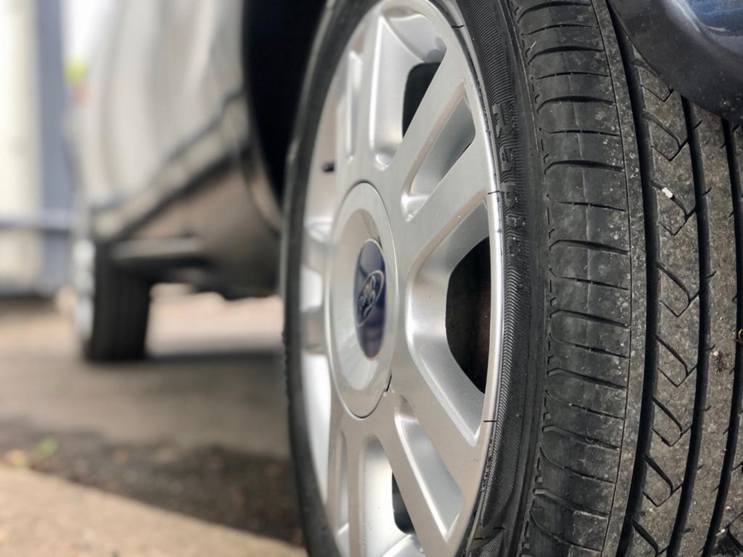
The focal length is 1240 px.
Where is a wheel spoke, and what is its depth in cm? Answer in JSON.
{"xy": [366, 87], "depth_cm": 87.8}
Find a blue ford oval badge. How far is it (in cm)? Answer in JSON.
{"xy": [370, 298], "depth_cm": 85.0}
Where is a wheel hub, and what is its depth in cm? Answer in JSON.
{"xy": [363, 298], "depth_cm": 86.5}
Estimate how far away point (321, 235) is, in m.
0.97
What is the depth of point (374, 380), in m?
0.82
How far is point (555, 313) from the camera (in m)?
0.67
